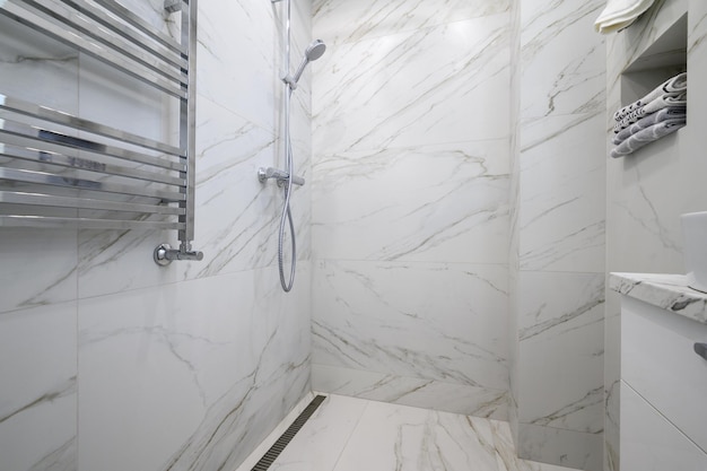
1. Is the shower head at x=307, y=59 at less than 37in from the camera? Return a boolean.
false
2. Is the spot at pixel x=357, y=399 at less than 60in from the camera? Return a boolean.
false
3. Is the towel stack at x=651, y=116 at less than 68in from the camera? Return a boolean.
true
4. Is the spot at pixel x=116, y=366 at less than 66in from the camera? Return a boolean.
true
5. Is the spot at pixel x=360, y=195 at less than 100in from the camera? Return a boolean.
true
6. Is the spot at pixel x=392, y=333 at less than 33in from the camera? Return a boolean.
false
